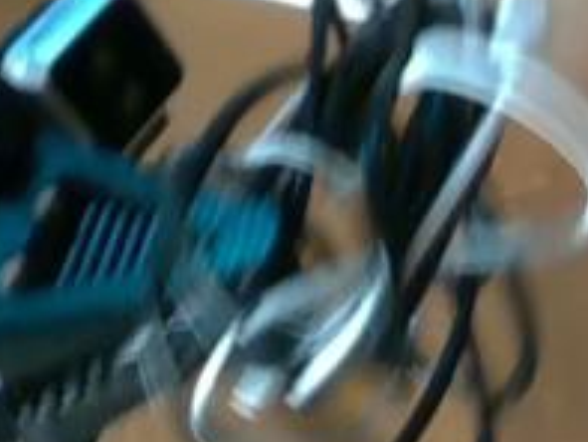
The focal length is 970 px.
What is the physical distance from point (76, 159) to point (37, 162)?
1.1cm

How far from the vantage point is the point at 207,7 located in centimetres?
112.3

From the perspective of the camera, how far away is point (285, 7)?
1.14m

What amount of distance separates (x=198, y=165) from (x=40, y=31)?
8.1 cm

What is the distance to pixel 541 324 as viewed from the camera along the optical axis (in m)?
0.55

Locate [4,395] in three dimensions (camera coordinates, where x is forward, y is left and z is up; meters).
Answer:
(0.222, 0.061, -0.037)

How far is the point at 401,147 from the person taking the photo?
21.0 centimetres

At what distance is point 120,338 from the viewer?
220mm

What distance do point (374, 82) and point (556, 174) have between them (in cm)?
37.2

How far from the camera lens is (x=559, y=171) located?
56.3 cm

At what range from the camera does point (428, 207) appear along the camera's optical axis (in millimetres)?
207

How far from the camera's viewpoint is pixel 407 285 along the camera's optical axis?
208 mm

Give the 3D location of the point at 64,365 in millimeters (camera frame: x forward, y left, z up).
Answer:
(222, 49, -31)

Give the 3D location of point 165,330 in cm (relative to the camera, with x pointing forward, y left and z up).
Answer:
(21.7, 2.7, -2.3)

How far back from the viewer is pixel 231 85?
1107mm

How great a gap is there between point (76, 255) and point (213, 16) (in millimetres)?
921
